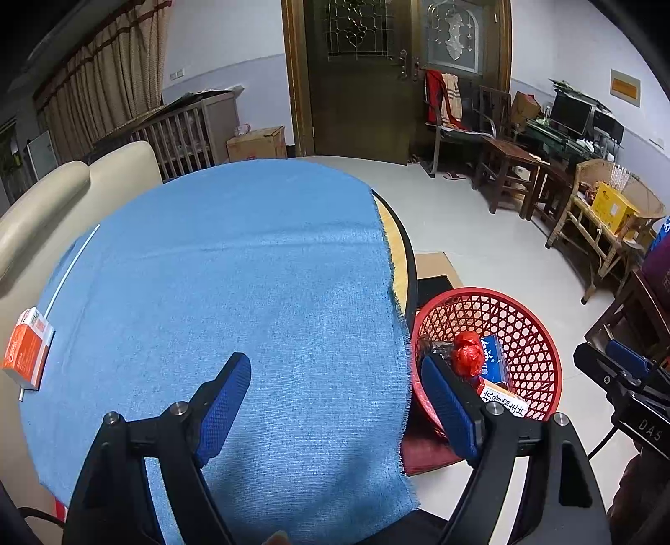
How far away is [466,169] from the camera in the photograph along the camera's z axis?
2180mm

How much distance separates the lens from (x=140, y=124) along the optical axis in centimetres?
129.4

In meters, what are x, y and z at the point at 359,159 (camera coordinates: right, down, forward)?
(0.246, -1.246, 2.318)

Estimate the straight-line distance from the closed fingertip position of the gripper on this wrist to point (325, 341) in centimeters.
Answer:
13.3

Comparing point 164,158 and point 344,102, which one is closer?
point 164,158

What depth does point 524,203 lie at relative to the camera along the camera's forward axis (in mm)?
1532

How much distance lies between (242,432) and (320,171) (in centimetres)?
55.8

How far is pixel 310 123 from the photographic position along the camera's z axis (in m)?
2.165

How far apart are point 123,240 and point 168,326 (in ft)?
1.152

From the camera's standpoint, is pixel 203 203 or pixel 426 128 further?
pixel 426 128

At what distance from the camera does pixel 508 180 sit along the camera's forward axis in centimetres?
155.7

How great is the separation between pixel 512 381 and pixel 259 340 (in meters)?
0.394

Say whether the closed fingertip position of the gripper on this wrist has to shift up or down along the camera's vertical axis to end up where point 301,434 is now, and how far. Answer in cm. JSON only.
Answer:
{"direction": "down", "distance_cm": 9.4}

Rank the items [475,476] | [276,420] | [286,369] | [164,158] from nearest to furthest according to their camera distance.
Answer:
[475,476], [276,420], [286,369], [164,158]

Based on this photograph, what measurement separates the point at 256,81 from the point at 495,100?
220.0 centimetres

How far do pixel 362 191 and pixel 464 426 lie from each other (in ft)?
1.590

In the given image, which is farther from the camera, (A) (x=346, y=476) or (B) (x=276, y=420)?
(B) (x=276, y=420)

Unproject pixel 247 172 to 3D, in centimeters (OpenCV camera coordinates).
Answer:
(-23.0, -30.3, 60.8)

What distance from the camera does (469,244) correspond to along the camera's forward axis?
135.4 cm

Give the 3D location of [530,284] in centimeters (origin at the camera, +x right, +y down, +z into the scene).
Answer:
(108.1, -0.7, 111.1)

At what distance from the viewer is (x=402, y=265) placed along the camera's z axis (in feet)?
1.049

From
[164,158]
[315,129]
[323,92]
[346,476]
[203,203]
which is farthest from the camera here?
[315,129]

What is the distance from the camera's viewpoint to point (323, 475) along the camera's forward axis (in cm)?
16.9

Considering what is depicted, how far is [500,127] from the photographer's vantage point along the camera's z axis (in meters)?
1.643

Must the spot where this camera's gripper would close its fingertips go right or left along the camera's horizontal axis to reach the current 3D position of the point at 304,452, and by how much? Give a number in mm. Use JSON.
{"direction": "left", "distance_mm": 25}

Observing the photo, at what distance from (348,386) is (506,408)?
0.175 meters

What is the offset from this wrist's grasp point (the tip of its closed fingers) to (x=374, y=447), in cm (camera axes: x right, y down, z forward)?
(3.4, 10.2, 5.4)
